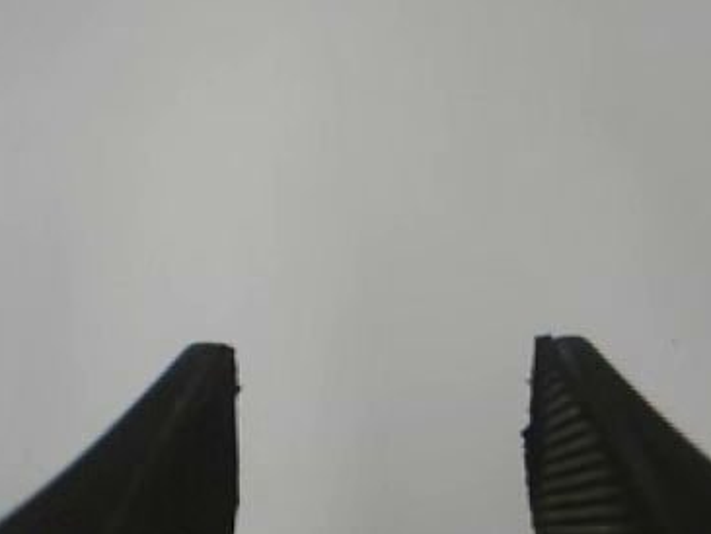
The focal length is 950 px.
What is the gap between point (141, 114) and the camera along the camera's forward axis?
1.454 ft

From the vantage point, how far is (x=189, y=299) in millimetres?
388

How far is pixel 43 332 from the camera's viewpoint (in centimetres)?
38.0

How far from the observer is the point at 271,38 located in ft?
1.54

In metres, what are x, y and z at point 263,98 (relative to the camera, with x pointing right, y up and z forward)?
(-0.043, 0.079, 0.448)

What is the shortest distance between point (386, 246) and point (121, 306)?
4.30 inches

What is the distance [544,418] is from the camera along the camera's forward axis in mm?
112

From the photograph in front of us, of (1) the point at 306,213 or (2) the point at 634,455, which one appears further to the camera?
(1) the point at 306,213

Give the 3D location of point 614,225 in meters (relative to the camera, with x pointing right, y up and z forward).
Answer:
(0.111, 0.018, 0.406)

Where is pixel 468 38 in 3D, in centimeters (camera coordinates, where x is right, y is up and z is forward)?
(5.6, 11.4, 46.9)

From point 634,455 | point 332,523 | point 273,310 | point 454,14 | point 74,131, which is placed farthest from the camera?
point 454,14

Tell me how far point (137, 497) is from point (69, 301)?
1.043ft

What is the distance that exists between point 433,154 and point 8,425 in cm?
20.5

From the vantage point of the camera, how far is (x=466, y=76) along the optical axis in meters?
0.46

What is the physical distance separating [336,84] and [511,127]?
0.09 metres

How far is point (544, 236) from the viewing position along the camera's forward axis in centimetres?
40.3

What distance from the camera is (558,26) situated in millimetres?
473

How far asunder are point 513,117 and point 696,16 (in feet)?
0.40

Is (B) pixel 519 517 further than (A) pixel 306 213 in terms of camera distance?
No

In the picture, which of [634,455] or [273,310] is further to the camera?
[273,310]

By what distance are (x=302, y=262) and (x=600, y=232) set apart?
0.417ft

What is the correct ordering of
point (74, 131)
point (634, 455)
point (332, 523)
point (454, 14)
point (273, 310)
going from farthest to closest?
point (454, 14), point (74, 131), point (273, 310), point (332, 523), point (634, 455)

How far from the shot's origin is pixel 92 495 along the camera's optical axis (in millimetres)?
85
